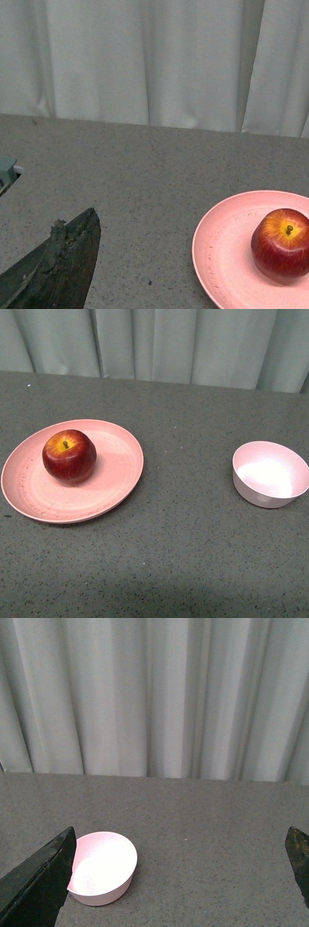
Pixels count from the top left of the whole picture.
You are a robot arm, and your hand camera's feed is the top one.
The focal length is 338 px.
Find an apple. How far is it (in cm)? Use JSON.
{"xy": [284, 244], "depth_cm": 37.2}
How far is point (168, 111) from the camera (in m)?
0.723
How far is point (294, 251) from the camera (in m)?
0.369
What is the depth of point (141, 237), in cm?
46.5
